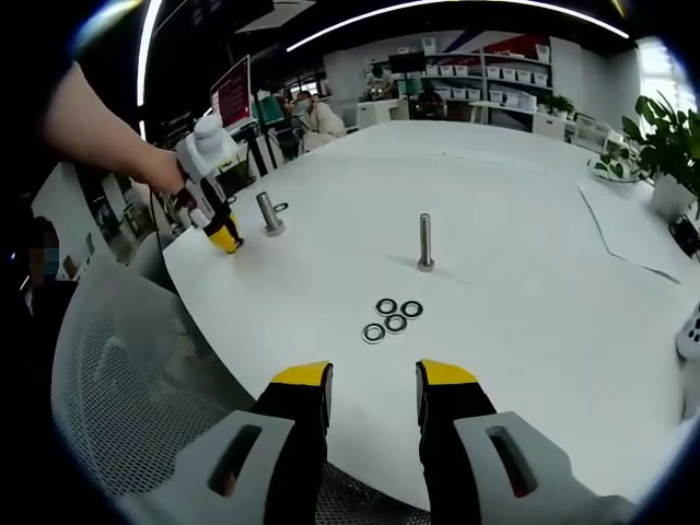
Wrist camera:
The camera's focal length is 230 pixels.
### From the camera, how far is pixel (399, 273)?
Around 23.7 centimeters.

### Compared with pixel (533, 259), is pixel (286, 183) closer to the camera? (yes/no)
no

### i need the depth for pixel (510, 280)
Looks like 20.0 centimeters.

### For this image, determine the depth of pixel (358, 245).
28.5 centimeters, roughly.

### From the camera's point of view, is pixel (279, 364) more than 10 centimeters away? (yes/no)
yes

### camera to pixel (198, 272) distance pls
The depth is 31.2 centimeters.

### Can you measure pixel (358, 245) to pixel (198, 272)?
About 27.2 centimeters, straight-line.

